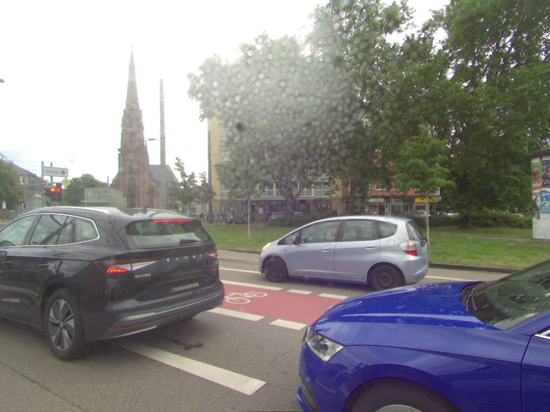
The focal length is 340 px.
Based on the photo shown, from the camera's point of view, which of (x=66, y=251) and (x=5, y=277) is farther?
(x=5, y=277)

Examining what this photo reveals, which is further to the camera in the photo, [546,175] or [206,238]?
[546,175]

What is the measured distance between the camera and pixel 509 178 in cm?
2229

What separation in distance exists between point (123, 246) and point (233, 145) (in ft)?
118

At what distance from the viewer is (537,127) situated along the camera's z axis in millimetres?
18652

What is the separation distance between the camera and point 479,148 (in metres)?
21.2

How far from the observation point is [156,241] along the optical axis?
145 inches

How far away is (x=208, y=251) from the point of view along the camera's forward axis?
429 centimetres

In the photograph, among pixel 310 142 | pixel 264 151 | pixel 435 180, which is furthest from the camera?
pixel 264 151

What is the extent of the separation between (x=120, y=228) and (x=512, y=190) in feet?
81.8

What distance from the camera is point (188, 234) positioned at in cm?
455

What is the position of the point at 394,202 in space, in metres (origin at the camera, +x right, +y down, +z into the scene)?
(18.12, -0.47, 51.22)

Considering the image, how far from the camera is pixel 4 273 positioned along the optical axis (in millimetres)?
4260

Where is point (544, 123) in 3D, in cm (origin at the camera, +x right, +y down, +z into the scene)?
(1490, -442, 1859)

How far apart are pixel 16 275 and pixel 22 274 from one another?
4.5 inches

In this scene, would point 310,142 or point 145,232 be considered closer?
point 145,232

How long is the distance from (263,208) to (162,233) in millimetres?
47128

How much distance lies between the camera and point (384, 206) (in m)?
55.4

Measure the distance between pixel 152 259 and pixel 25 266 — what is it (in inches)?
74.4

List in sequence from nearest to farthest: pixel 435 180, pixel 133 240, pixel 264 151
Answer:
1. pixel 133 240
2. pixel 435 180
3. pixel 264 151

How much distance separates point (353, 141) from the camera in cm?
3057

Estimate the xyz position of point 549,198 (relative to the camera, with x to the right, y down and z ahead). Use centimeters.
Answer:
(1213, -32, 1478)

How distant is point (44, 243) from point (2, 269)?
651mm
